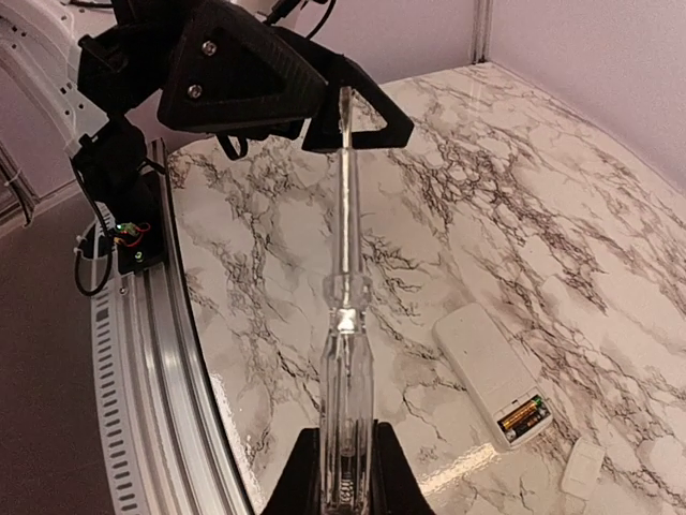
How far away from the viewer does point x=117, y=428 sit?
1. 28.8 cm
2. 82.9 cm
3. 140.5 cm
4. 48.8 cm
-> 1
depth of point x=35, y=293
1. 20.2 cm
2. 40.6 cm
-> 2
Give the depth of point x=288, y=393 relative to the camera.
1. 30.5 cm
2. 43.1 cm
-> 1
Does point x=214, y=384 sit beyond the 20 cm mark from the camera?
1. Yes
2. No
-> 1
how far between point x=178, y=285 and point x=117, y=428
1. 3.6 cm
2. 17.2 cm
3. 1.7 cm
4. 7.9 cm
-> 2
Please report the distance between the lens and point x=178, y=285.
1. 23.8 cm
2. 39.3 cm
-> 2
